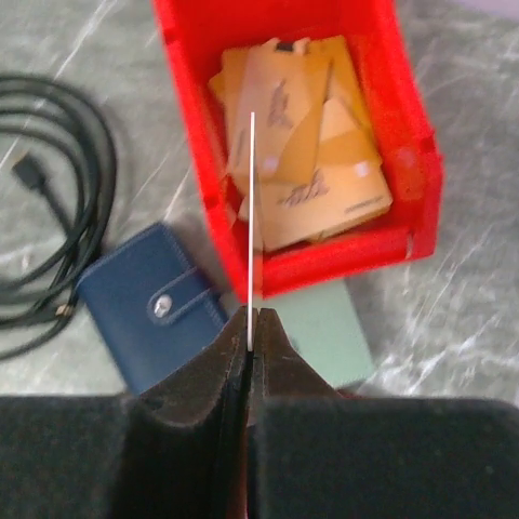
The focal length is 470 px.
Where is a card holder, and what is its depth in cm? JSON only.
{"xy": [146, 292], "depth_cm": 28.4}
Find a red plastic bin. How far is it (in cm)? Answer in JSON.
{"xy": [207, 26], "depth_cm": 28.4}
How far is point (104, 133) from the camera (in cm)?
31.0
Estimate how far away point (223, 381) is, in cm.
8.5
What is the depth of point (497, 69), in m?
0.31
